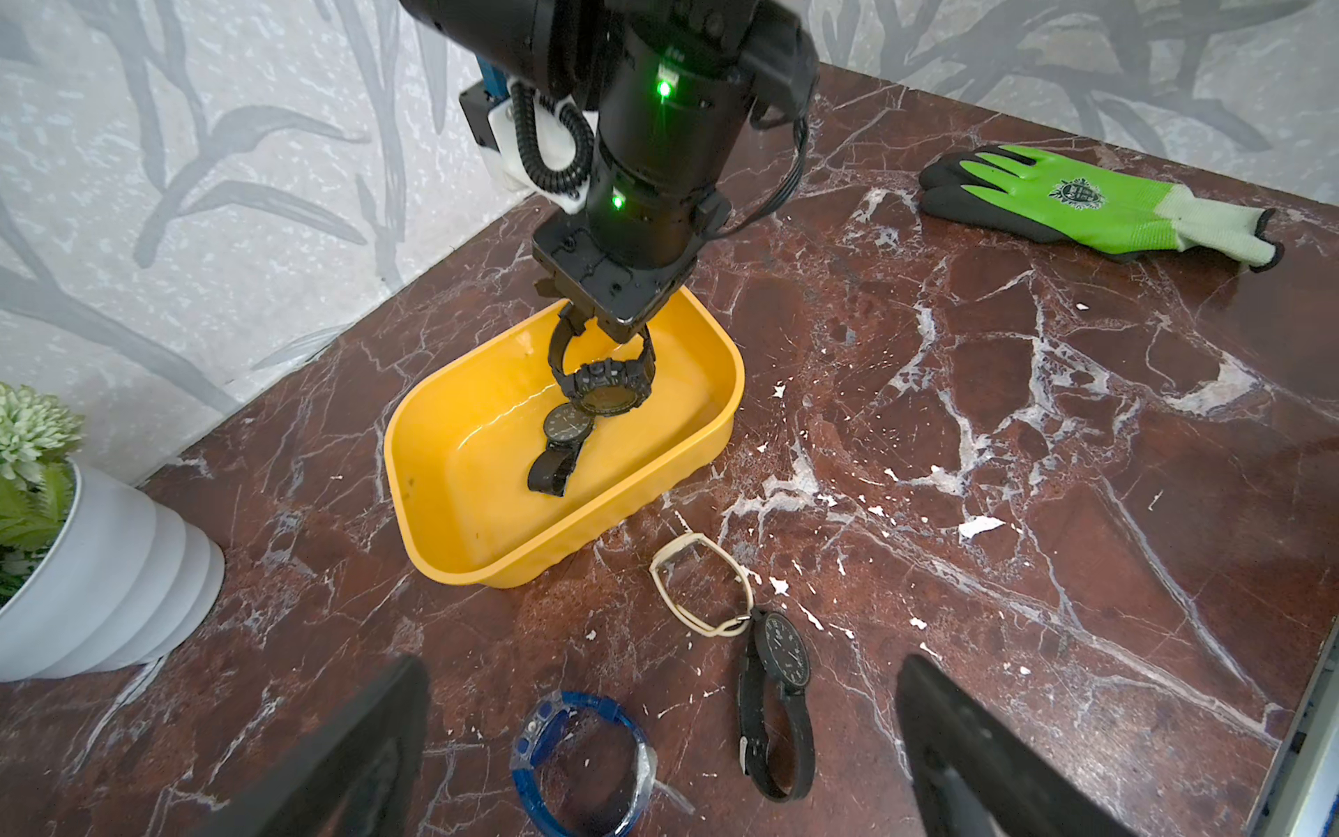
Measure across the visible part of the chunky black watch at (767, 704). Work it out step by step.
Actual size ~ 3.7 cm
Opposite edges: (738, 706), (805, 702)
Apparent size = sqrt((805 - 738)**2 + (706 - 702)**2) = 67 px
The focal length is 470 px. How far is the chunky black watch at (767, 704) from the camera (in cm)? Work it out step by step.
Distance from the camera = focal length * actual size / apparent size = 470 * 3.7 / 67 = 26.0 cm
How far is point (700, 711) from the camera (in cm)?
28.0
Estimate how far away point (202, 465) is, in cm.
44.1
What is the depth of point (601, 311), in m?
0.241
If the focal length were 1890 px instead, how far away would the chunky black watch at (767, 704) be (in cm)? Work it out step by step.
Distance from the camera = focal length * actual size / apparent size = 1890 * 3.7 / 67 = 104.4 cm
